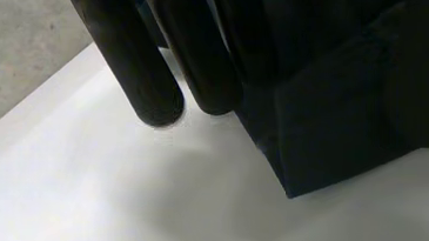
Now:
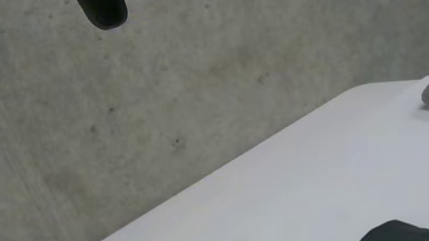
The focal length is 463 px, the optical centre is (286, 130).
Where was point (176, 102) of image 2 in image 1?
out of view
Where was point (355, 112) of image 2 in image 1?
out of view
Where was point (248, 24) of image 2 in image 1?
out of view
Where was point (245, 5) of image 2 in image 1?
out of view
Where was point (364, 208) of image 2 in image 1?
out of view
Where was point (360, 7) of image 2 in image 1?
out of view
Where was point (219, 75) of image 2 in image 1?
out of view
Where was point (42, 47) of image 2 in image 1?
out of view
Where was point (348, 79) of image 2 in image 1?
out of view
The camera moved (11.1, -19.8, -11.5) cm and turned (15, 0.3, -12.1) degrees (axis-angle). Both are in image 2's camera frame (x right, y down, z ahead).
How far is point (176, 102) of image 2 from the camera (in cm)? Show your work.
Same point in image 1: out of view, so can't triangulate
Estimated depth ≈ 75.7 cm
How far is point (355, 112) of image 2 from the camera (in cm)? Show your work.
Same point in image 1: out of view, so can't triangulate
Estimated depth ≈ 83.1 cm
